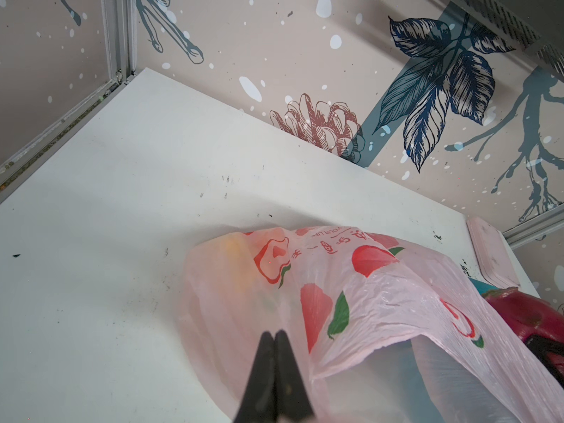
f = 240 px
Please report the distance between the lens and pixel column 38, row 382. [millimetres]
205 millimetres
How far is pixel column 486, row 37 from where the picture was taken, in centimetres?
46.0 centimetres
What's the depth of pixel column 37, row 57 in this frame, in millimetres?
322 millimetres
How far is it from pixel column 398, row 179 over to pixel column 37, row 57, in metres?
0.795 metres
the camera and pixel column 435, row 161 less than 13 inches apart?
nope
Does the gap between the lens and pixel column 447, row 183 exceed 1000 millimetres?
nope
